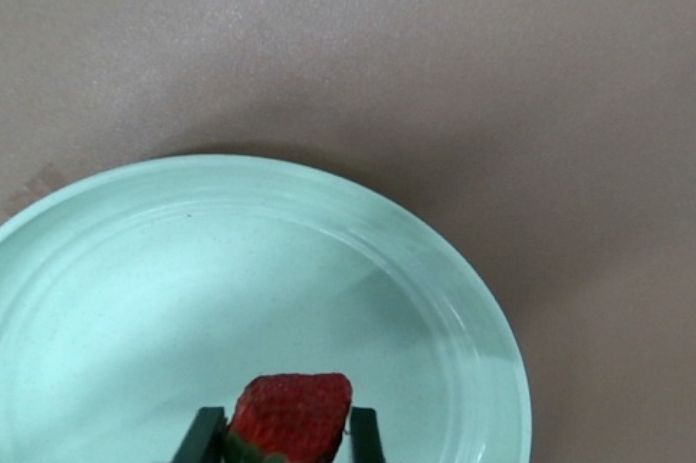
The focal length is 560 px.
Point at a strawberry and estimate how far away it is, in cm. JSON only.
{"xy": [282, 439], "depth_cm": 13.9}
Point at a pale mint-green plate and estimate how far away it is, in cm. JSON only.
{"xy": [125, 305], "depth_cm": 18.4}
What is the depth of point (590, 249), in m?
0.195
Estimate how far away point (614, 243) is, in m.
0.195
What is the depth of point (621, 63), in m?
0.180
